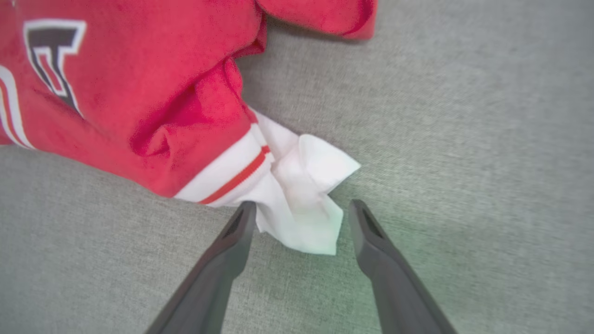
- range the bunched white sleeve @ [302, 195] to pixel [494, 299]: 11.1 cm
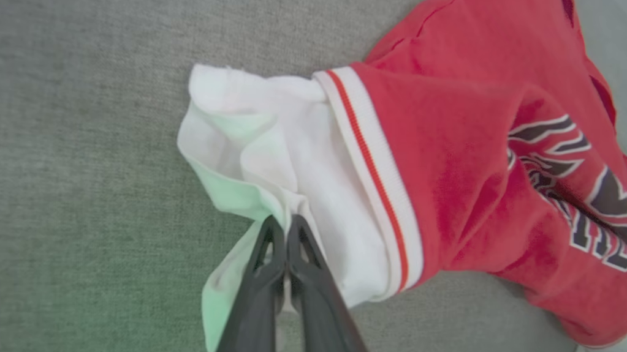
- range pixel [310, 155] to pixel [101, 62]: 8.8 cm
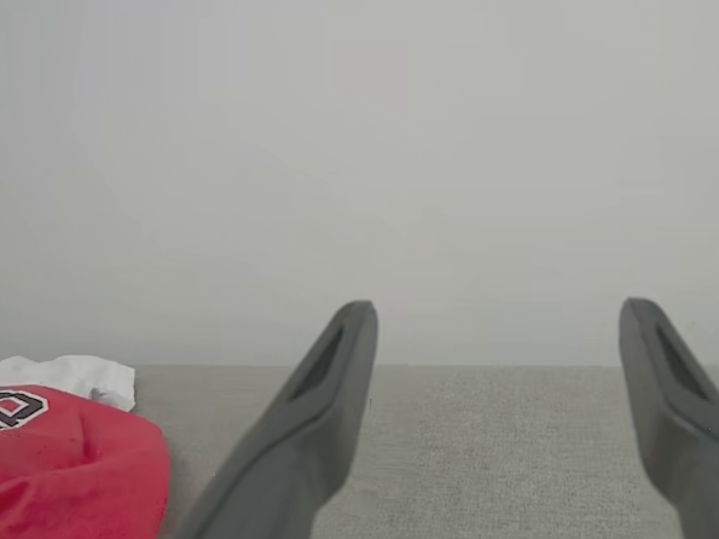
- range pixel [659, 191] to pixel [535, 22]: 19.8 cm
